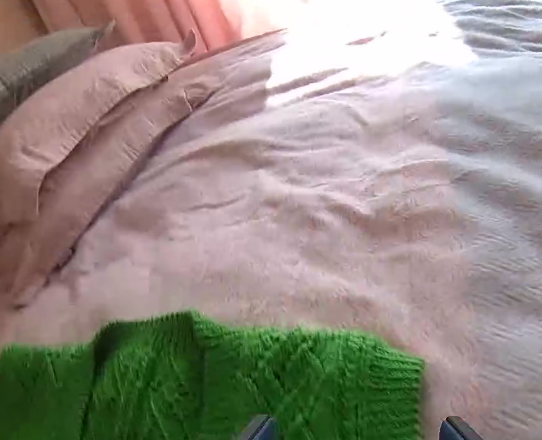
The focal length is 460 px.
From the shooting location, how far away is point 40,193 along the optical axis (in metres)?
0.49

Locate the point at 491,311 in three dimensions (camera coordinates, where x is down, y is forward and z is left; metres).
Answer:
(0.041, 0.200, -0.104)

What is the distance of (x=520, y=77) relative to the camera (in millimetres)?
382

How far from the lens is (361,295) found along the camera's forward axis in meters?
0.25

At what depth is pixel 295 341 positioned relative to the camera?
217 millimetres

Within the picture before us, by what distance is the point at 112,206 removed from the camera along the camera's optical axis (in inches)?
22.37

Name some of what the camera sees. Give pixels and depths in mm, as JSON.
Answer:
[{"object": "vest", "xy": [308, 407], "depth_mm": 192}]

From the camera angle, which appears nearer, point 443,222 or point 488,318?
point 488,318

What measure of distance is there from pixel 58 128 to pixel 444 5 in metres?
0.60

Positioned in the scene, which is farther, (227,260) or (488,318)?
(227,260)

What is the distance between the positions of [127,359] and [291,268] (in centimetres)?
11.8

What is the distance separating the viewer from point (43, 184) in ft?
1.65

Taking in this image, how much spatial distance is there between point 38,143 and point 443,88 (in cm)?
44.7

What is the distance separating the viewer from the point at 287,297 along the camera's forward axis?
0.27 metres

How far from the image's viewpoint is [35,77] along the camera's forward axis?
0.65 m

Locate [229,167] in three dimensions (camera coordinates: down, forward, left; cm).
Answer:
(-5.4, 47.3, 4.3)

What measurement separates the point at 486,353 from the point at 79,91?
1.924 feet
